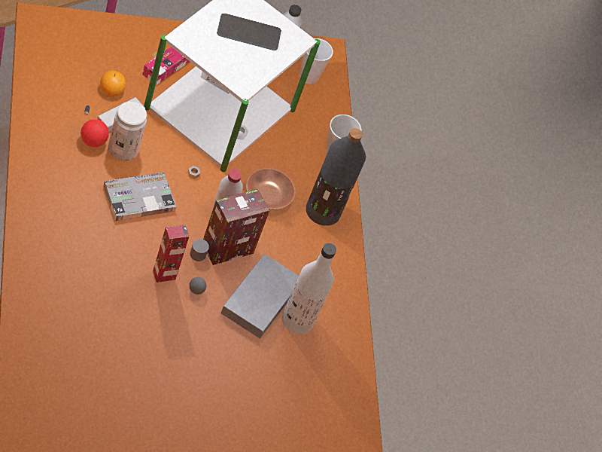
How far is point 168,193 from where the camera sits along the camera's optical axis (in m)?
3.878

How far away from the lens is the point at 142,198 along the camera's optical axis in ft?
12.643

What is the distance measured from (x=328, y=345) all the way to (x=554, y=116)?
2.117m

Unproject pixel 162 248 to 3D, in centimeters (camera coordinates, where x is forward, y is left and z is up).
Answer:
(366.9, 30.8, -5.1)

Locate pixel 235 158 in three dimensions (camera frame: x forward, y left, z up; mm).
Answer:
(4004, 160, 164)

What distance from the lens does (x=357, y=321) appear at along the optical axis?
3825mm

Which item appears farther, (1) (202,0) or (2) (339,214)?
(1) (202,0)

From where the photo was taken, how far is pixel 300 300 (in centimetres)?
366.3

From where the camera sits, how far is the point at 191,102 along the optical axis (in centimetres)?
406.0

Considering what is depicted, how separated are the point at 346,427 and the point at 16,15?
133.9 cm

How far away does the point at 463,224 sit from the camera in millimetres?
5262

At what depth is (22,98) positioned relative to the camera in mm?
3962

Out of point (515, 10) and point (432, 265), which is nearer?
point (432, 265)

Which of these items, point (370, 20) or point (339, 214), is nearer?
point (339, 214)

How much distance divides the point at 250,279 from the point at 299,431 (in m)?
0.381

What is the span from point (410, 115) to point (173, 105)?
5.187 ft

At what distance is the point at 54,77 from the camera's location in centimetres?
402.0
